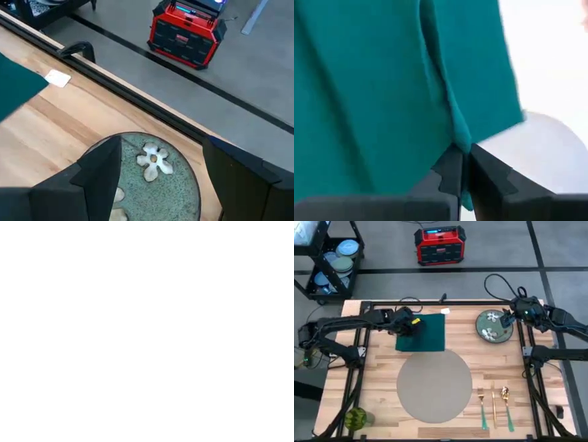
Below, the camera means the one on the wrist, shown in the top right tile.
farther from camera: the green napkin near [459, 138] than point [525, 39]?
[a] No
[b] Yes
a
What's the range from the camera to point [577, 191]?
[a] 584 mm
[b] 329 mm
b
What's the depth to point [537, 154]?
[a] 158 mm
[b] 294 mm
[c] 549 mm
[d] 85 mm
b
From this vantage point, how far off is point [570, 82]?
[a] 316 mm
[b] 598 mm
a
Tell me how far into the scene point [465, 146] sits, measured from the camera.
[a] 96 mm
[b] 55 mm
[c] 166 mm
a
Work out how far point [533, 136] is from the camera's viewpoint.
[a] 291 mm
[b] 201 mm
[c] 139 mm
a
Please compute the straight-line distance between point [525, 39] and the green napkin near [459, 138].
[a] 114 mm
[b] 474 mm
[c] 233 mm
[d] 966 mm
c
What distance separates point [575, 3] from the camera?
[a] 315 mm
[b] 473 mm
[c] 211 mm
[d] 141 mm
a
